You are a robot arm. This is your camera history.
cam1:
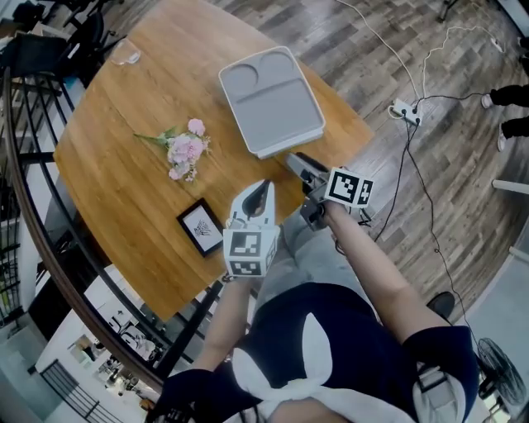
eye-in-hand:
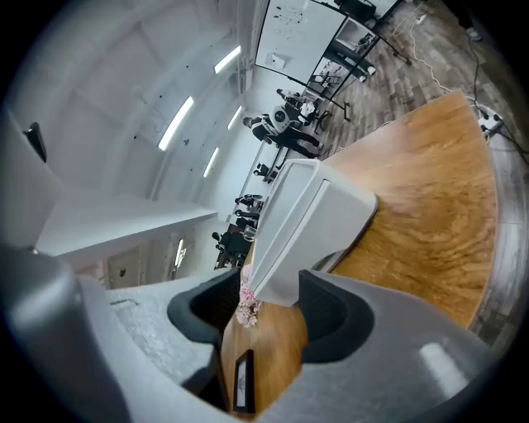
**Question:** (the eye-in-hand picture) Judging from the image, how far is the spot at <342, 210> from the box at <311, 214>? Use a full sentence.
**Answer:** Taking depth into account, the spot at <342, 210> and the box at <311, 214> are 1.2 in apart.

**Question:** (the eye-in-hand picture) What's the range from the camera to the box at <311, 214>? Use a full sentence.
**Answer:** The camera is separated from the box at <311, 214> by 4.2 in.

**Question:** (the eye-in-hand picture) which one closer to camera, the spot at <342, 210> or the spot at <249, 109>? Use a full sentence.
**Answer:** In the comparison between the spot at <342, 210> and the spot at <249, 109>, the closer to the camera is the spot at <342, 210>.

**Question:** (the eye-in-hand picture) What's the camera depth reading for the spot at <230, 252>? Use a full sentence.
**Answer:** The range from the camera to the spot at <230, 252> is 81.1 in.

